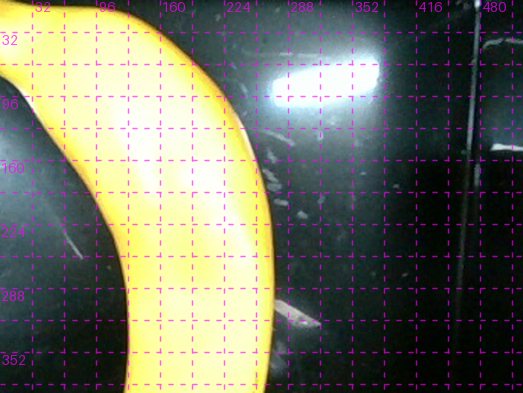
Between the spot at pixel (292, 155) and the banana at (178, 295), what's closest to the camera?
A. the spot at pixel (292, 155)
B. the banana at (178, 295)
B
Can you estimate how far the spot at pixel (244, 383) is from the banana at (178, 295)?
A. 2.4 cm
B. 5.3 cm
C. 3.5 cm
A
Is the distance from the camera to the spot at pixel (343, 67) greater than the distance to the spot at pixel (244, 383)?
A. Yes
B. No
A
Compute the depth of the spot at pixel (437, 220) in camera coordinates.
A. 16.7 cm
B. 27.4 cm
A
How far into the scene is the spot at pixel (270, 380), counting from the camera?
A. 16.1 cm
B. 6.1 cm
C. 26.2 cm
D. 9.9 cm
A
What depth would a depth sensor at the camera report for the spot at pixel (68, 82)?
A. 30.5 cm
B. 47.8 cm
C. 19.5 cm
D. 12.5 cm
D
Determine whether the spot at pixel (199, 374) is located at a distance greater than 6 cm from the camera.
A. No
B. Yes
B
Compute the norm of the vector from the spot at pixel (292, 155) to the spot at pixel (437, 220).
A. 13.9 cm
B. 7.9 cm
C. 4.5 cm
C
